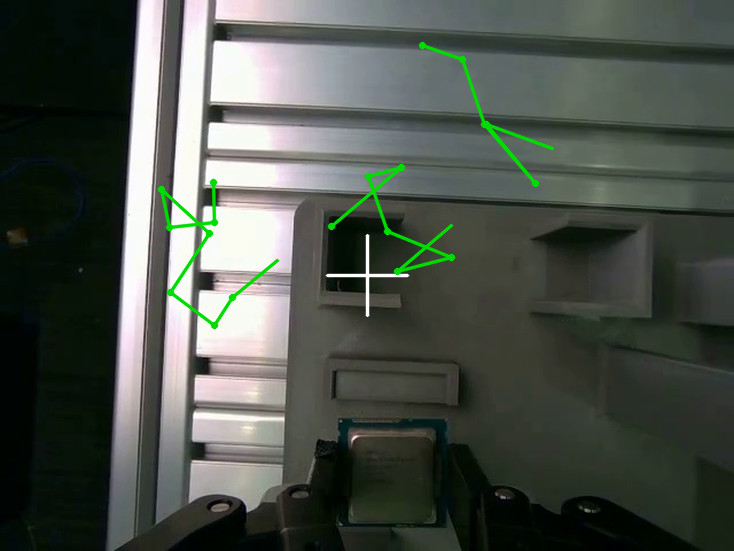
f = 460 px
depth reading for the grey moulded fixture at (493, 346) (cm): 20.6
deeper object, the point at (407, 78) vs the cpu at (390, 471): point at (407, 78)
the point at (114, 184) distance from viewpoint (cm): 108.5
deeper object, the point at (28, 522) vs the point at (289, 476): point at (28, 522)
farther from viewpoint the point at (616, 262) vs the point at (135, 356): point at (135, 356)
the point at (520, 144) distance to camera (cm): 21.6
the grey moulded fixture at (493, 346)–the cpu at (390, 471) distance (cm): 8.2
